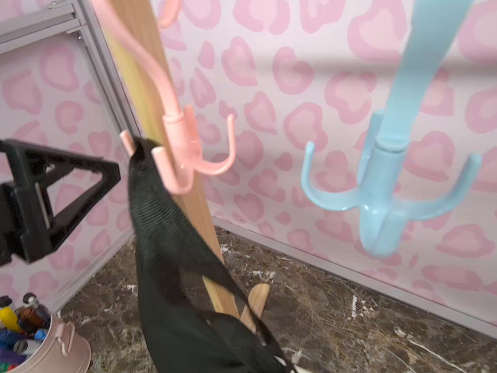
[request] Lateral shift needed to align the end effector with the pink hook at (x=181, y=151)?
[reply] 3.7 cm to the left, more or less.
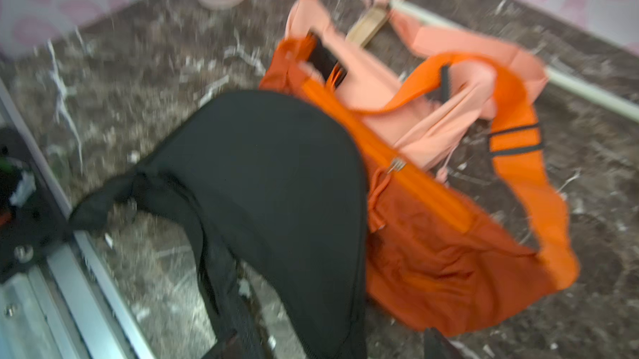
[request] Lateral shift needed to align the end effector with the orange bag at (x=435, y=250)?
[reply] 7.6 cm to the right, more or less.
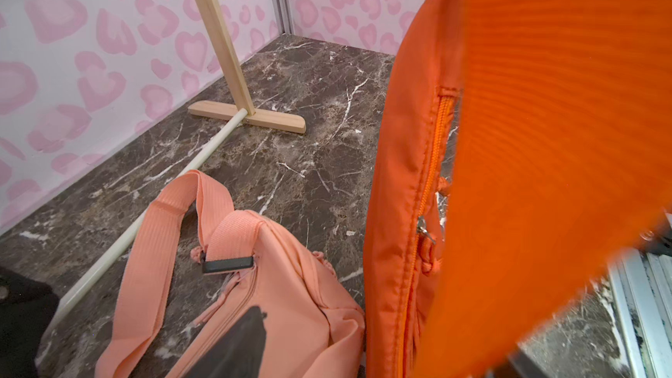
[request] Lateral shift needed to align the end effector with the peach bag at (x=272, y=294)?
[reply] 8.7 cm to the left, more or less.
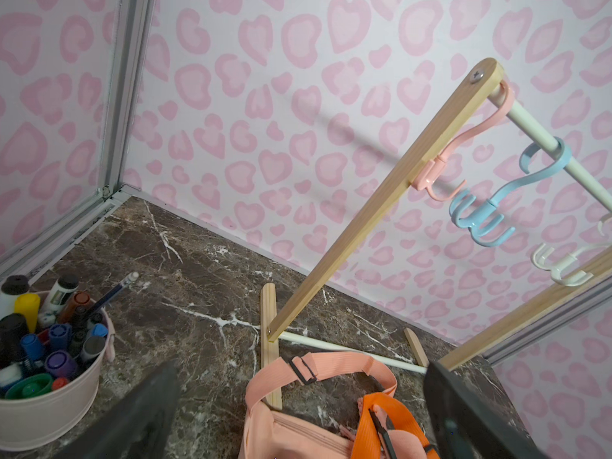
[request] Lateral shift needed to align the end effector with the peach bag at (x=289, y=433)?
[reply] 1.3 cm to the left, more or less.
